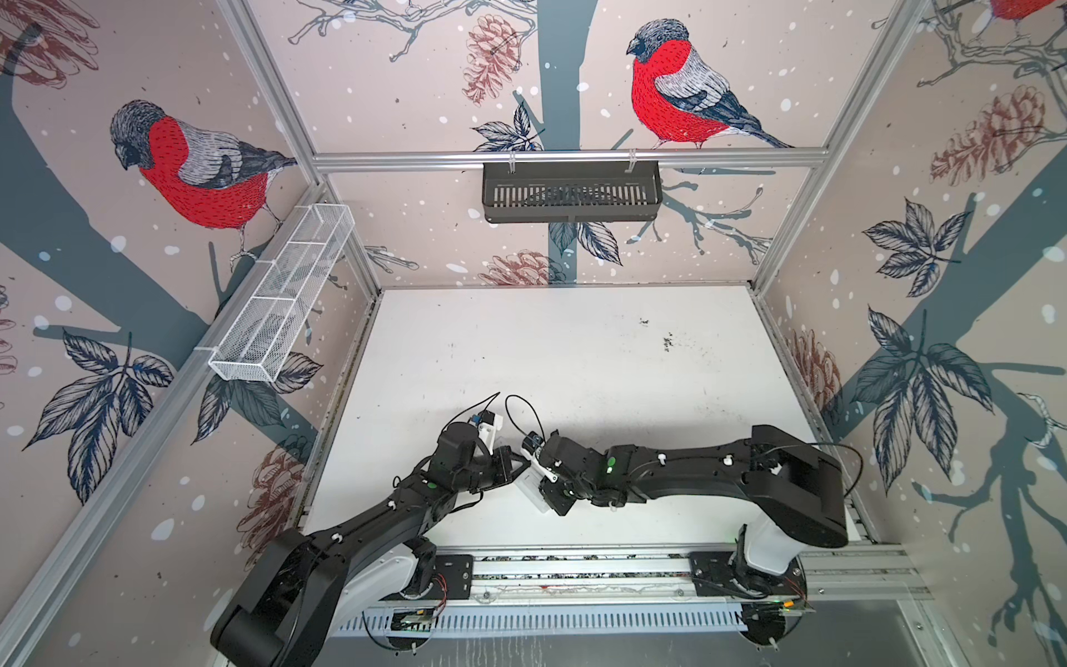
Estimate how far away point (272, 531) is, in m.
0.83
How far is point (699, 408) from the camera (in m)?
0.97
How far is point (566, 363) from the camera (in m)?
1.08
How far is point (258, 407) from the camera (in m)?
0.81
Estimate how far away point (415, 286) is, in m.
1.30
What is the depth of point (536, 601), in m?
0.72
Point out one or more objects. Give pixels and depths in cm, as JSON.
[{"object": "white wire mesh basket", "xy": [257, 340], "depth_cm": 72.9}]
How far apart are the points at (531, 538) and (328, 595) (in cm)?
45.3
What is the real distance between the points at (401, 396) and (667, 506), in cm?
66.9
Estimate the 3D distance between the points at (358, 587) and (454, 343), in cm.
65.4
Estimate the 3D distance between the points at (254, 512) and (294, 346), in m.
0.35
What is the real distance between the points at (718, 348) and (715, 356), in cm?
3.3
